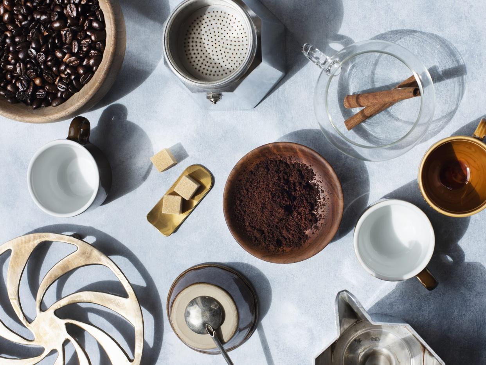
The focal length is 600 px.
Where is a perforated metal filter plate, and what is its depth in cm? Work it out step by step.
Location: (213, 42)
Opposite edges: (195, 77), (232, 8)
Apparent size = √((232 − 195)² + (77 − 8)²) = 78 px
True size ≈ 6.4 cm
Depth = focal length × true size ÷ apparent size = 600 × 6.4 ÷ 78 = 49.2 cm
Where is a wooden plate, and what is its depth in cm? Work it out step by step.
Location: (321, 180)
Opposite edges: (251, 150), (323, 247)
Apparent size = √((323 − 251)² + (247 − 150)²) = 121 px
True size ≈ 10.3 cm
Depth = focal length × true size ÷ apparent size = 600 × 10.3 ÷ 121 = 51.1 cm
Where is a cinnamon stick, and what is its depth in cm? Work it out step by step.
Location: (380, 96)
Opposite edges: (344, 102), (420, 92)
Apparent size = √((420 − 344)² + (102 − 92)²) = 77 px
True size ≈ 6.1 cm
Depth = focal length × true size ÷ apparent size = 600 × 6.1 ÷ 77 = 47.5 cm
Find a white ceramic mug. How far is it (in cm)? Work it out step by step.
Location: (69, 173)
Opposite edges: (51, 214), (88, 121)
Apparent size = √((88 − 51)² + (214 − 121)²) = 100 px
True size ≈ 8.9 cm
Depth = focal length × true size ÷ apparent size = 600 × 8.9 ÷ 100 = 53.4 cm
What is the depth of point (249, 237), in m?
0.522
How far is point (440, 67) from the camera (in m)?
0.513
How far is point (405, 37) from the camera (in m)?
0.517
